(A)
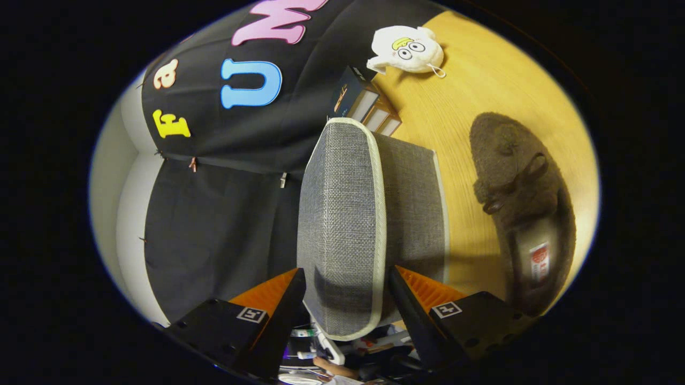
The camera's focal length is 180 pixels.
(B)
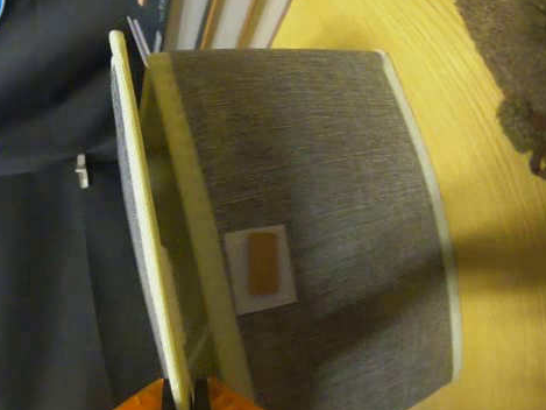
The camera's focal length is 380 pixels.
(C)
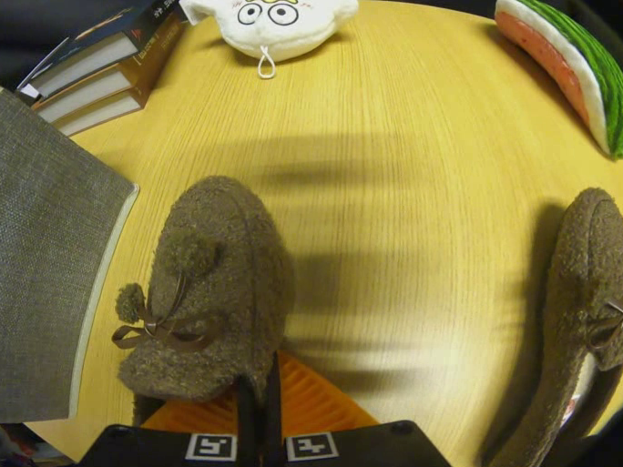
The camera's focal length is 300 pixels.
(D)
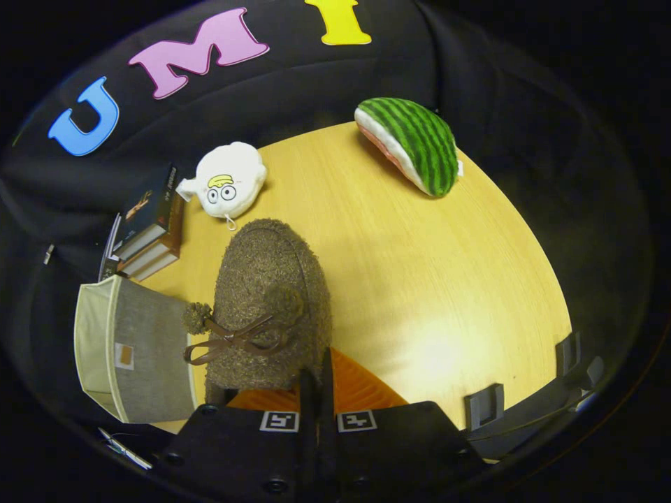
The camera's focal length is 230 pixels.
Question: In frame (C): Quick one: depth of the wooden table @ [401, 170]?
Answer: 21.2 cm

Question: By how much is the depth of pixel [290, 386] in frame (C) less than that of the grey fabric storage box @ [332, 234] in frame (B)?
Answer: 8.0 cm

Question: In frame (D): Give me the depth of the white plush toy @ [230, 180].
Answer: 38.7 cm

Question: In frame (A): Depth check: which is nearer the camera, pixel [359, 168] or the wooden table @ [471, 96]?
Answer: pixel [359, 168]

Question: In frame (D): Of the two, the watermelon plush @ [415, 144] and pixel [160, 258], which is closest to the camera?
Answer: the watermelon plush @ [415, 144]

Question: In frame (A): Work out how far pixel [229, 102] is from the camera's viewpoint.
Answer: 59.1 cm

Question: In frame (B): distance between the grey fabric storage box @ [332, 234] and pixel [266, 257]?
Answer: 3.9 cm

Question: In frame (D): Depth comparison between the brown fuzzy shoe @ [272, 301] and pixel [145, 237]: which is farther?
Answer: pixel [145, 237]

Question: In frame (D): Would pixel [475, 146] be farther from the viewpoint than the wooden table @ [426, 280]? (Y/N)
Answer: Y

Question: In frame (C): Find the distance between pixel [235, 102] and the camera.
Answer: 26.8 cm

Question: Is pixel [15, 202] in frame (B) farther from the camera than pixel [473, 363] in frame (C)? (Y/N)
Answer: Y

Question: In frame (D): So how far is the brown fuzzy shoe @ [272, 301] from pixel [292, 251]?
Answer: 4.0 cm

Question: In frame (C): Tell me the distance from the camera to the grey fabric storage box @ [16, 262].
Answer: 12.0 cm

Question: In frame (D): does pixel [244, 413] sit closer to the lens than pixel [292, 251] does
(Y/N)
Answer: Y

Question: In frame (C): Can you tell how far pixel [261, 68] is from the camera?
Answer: 28.2 cm

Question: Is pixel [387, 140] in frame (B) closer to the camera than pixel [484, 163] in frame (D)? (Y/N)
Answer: Y

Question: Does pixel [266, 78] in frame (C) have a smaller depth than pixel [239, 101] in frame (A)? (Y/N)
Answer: Y

